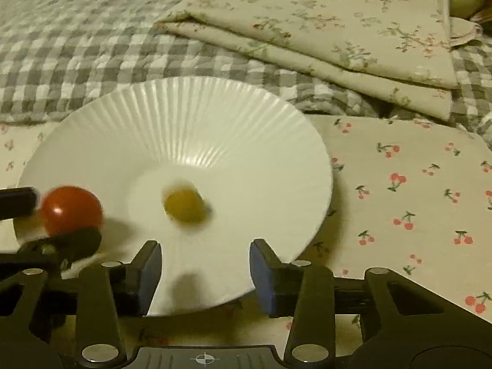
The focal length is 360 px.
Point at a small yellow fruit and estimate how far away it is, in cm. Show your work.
Location: (185, 206)
Endpoints: (173, 189), (197, 224)
Apparent span = √((197 − 173)² + (224 − 189)²) = 42 px
Real span ≈ 2.8 cm
Distance from the camera = focal length × real span ÷ apparent span = 360 × 2.8 ÷ 42 = 24.0 cm
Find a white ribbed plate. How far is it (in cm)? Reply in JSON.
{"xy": [252, 154], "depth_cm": 26.5}
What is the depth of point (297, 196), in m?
0.22
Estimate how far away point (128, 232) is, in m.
0.24
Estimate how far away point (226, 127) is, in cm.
28.5
